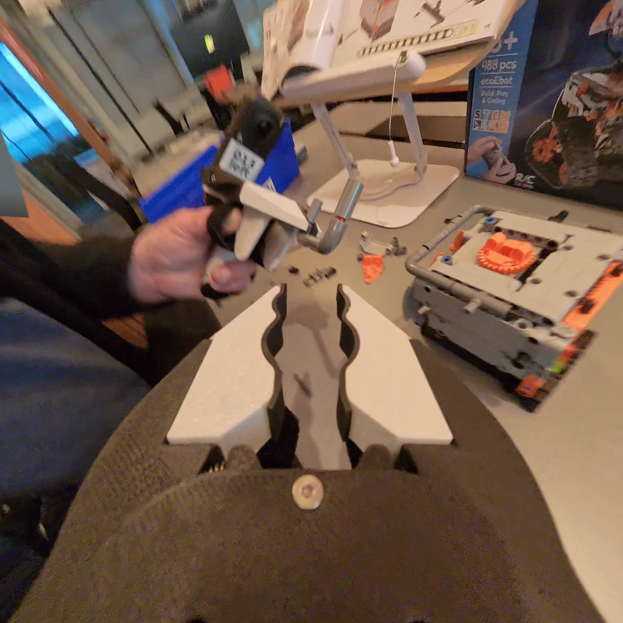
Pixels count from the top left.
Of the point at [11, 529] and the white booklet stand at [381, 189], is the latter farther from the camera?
Yes
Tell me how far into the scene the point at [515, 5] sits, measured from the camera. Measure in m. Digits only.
0.217
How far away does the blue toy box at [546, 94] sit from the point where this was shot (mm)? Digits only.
268
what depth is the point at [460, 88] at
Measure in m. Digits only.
1.133
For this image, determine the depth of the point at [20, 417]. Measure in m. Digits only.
0.161
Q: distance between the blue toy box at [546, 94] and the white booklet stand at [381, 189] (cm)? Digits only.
21.1
